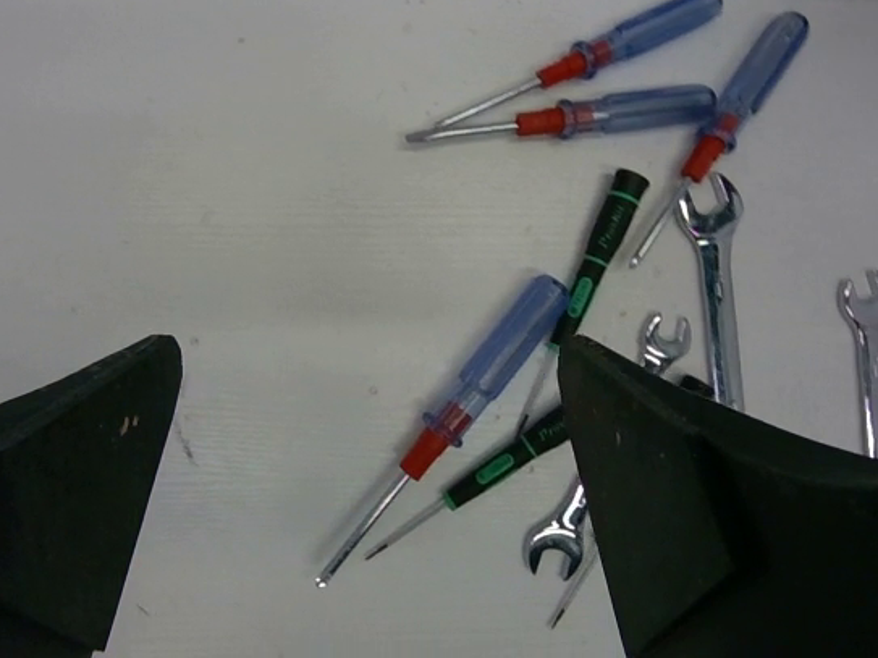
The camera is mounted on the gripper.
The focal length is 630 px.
(1) What lateral offset do the fingertips have to make up to be aligned with the small silver wrench located at (x=867, y=314)?
Solution: 258 mm to the right
